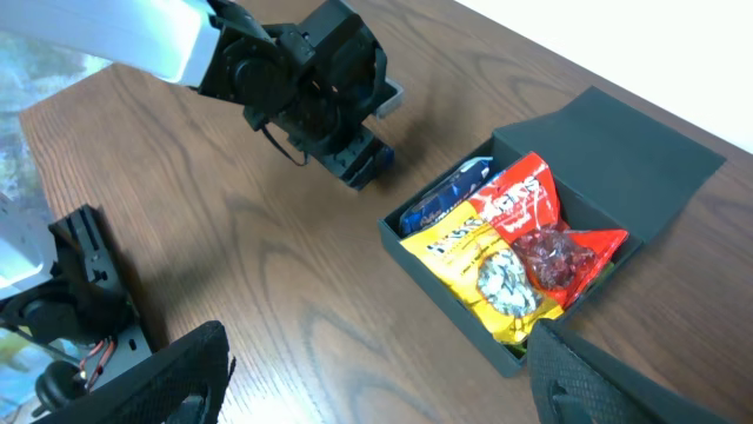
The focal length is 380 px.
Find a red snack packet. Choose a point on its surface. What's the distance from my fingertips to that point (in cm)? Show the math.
Where the fingertips would meet: at (372, 350), depth ≈ 9.5 cm
Red snack packet: at (566, 254), depth ≈ 39.3 cm
Ahead = object depth - fingertip depth = 39.3 - 9.5 = 29.8 cm
Right of the fingertips ≈ 20.1 cm
Down from the fingertips ≈ 1.2 cm
Straight-line distance = √(ahead² + right² + down²) = √(29.8² + 20.1² + 1.2²) = 36.0 cm
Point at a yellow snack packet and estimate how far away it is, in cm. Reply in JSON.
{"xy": [461, 249], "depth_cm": 39.1}
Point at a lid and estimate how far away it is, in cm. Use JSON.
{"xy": [631, 164], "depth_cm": 51.0}
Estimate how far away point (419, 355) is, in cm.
42.0
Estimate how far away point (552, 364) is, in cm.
8.3
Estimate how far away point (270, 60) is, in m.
0.300
